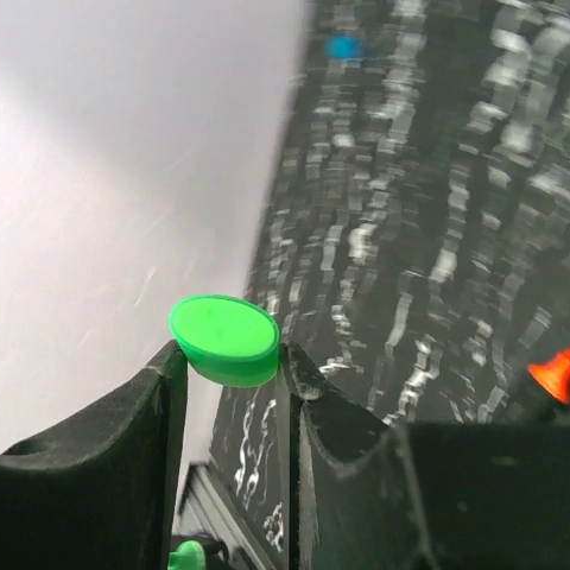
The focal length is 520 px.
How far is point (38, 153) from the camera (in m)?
0.67
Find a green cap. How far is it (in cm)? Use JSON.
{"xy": [225, 329], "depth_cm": 12.2}
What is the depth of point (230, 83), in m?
0.75
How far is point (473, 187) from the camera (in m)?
0.41
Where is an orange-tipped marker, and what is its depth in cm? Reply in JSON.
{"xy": [542, 391], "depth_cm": 31.3}
